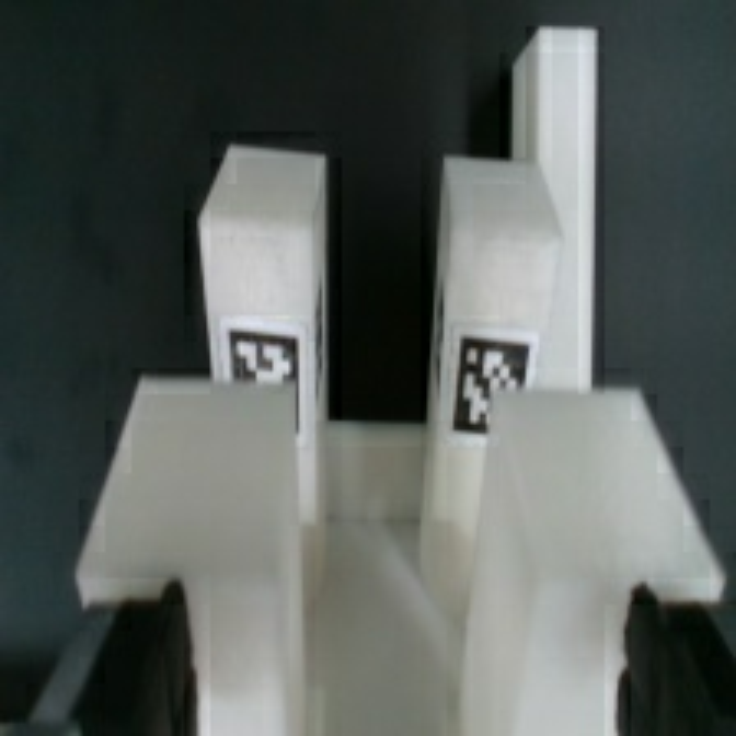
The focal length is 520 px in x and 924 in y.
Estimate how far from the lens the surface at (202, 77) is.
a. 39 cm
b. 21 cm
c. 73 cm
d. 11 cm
b
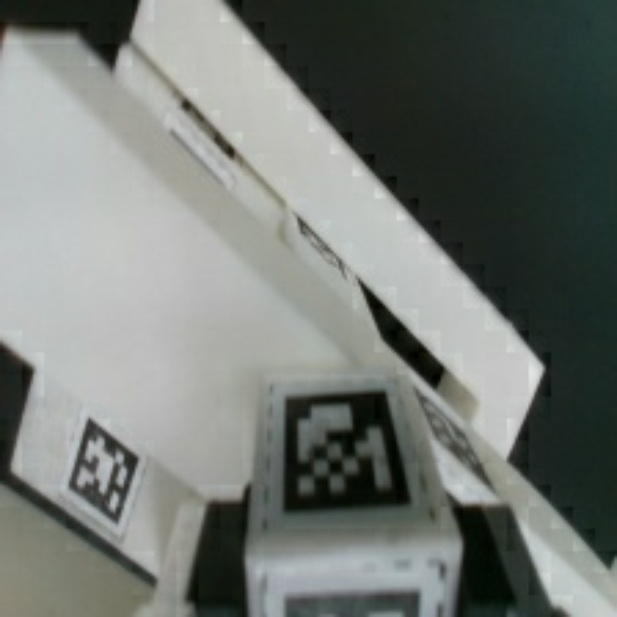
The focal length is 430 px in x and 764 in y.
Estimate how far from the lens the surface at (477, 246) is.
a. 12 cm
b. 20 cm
b
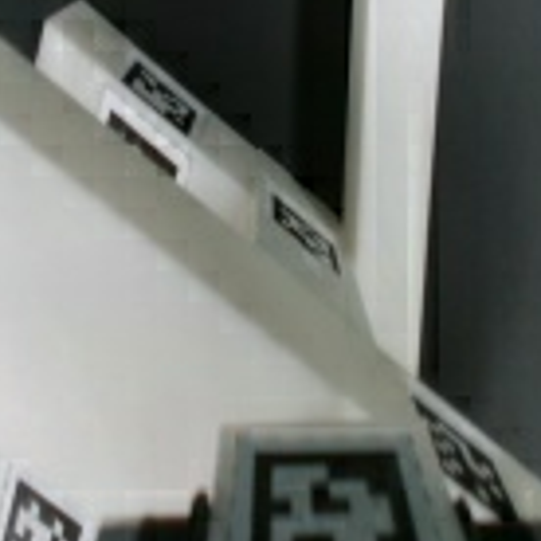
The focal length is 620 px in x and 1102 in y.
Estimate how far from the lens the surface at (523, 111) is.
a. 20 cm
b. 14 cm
a
